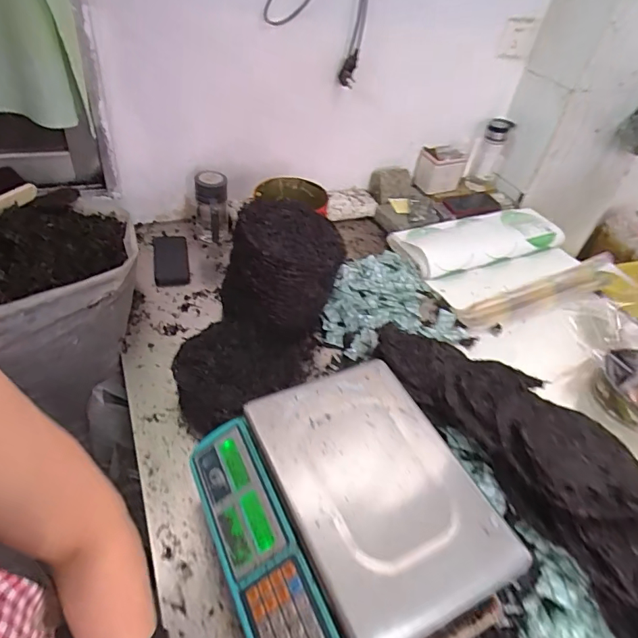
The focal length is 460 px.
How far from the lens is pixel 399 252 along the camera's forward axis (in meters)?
1.121

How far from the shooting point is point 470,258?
115.7 centimetres

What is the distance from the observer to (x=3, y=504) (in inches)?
11.05

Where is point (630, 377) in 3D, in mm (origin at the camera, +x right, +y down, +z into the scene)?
(555, 104, 823)

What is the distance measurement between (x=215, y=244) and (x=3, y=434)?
0.873 metres

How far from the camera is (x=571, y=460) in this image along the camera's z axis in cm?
65.0

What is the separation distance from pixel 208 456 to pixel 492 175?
45.99 inches

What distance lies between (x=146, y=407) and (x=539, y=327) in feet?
2.813

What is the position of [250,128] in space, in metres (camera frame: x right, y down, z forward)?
(-0.190, -0.529, 1.281)

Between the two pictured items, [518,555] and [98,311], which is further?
[98,311]

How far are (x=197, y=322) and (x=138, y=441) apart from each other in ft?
0.944

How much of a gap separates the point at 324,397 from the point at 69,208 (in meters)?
0.695

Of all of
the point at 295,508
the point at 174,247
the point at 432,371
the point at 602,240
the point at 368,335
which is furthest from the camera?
the point at 602,240

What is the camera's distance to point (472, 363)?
83.1cm

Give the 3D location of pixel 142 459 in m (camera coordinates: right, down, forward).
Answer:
(-0.275, 0.220, 0.722)

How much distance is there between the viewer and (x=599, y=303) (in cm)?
114.7

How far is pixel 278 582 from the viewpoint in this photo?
51.6cm

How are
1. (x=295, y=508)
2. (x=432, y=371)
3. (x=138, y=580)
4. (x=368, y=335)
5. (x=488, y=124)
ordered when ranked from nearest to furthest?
(x=138, y=580)
(x=295, y=508)
(x=432, y=371)
(x=368, y=335)
(x=488, y=124)

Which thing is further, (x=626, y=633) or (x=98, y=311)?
(x=98, y=311)

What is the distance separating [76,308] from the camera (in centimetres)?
77.5

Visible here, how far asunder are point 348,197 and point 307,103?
0.839ft

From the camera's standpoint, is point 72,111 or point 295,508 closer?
point 295,508

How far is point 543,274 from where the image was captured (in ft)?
3.571
